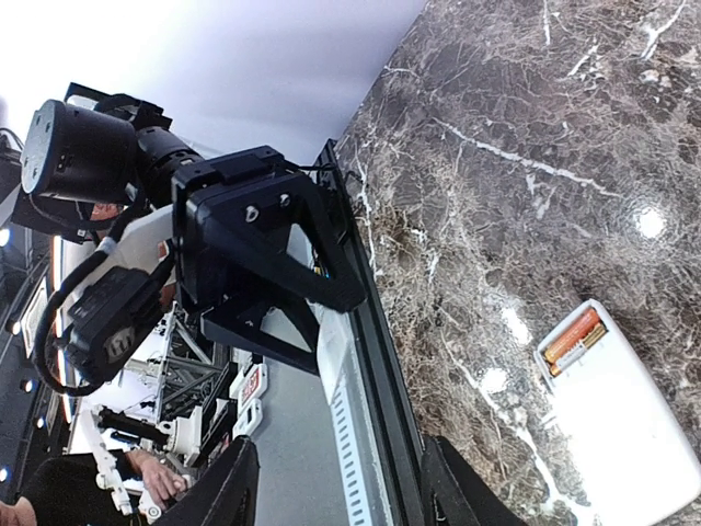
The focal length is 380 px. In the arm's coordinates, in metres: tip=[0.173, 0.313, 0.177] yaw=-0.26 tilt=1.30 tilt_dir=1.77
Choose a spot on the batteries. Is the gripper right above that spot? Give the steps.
Batteries: pixel (575, 339)
Going straight down, the gripper lands at: (580, 441)
Gap right in the picture: about 0.008 m
Gap up in the picture: about 0.061 m
Picture right, in the arm's axes = (cos(yaw), sin(yaw)) = (cos(-0.26), sin(-0.26)) = (0.966, -0.257)
Picture up, in the arm's axes = (-sin(yaw), cos(yaw)) = (0.257, 0.966)
Move = gap right * picture right + gap up * picture up = 0.008 * (0.966, -0.257) + 0.061 * (0.257, 0.966) = (0.023, 0.057) m
Target = tip + move = (0.173, 0.313) + (0.023, 0.057) = (0.196, 0.370) m
Length of the move = sqrt(0.023^2 + 0.057^2) = 0.061 m
Lined up (within 0.02 m)? 0.061 >= 0.02, so no
